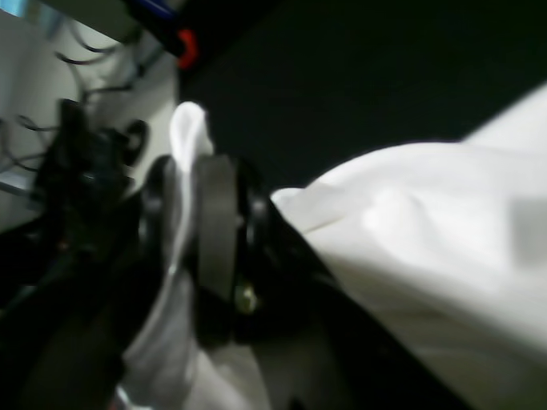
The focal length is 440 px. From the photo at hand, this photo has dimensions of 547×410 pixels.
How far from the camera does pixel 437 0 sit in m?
0.317

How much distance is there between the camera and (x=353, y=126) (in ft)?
1.111

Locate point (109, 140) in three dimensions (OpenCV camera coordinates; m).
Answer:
(-0.236, -0.093, 0.600)

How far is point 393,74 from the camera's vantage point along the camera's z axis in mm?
326

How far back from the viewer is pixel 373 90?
335 millimetres

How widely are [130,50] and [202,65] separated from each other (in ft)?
0.895

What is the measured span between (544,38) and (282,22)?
252mm

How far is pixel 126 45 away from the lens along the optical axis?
0.758 m

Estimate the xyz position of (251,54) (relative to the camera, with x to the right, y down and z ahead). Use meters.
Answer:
(-0.025, -0.159, 0.469)

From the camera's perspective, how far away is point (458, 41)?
295mm

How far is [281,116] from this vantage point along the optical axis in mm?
402

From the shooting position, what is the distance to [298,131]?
0.380 m

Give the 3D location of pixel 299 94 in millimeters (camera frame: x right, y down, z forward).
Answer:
(21, -96, 395)

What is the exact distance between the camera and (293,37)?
427 millimetres

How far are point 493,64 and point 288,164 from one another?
158mm

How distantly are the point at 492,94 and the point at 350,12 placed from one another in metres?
0.160
